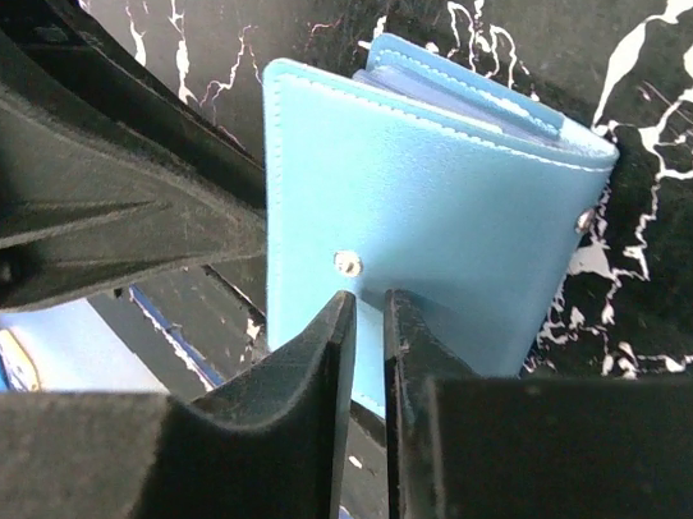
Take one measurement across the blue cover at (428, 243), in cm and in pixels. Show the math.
Physical span: about 7.8 cm
Endpoints: (267, 170), (550, 299)
Span in pixels = sqrt((550 - 267)^2 + (299 - 170)^2) = 311 px
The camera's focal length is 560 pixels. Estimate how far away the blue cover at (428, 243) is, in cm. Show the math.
Distance from the camera = focal length * physical span / span in pixels = 560 * 7.8 / 311 = 14.0 cm
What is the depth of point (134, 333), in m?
0.358
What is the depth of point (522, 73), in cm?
12.9
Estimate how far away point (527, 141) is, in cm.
11.6
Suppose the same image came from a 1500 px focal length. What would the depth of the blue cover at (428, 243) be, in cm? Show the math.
Distance from the camera = focal length * physical span / span in pixels = 1500 * 7.8 / 311 = 37.6 cm
